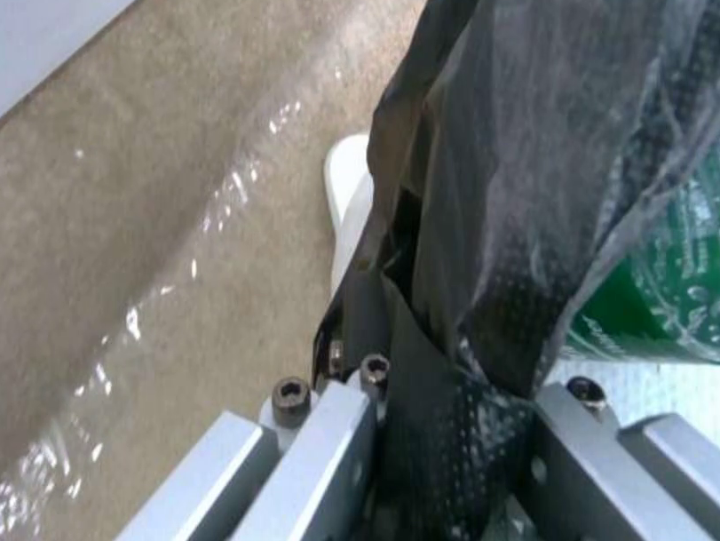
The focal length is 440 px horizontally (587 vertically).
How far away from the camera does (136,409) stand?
1.163ft

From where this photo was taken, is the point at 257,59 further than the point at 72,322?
Yes

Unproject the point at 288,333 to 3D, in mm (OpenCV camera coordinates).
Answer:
(-69, 46, 424)

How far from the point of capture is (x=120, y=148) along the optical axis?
0.386 m

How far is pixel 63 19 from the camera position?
0.327 meters

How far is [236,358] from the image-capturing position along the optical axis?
15.70 inches

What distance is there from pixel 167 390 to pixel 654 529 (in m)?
0.373

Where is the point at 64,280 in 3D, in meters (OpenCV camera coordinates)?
(-0.236, 0.006, 0.349)

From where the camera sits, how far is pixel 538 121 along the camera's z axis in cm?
6.8

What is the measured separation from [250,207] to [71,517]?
0.781 ft

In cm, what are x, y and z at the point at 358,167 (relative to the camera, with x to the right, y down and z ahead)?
(-0.2, -8.4, 47.1)

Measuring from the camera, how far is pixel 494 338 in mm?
75

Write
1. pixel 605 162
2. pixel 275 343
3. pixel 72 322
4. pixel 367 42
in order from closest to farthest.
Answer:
pixel 605 162 < pixel 72 322 < pixel 275 343 < pixel 367 42

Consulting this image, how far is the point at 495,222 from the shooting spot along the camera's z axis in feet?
0.236

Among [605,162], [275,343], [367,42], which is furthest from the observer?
[367,42]

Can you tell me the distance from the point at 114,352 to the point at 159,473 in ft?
0.271

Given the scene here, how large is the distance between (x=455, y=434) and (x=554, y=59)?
5.0 cm

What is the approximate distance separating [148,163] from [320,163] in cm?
17.2

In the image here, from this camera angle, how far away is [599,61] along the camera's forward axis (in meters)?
0.062

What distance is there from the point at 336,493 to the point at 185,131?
399mm

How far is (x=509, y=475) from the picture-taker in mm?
82

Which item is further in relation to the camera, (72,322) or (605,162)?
(72,322)

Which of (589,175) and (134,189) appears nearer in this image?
(589,175)
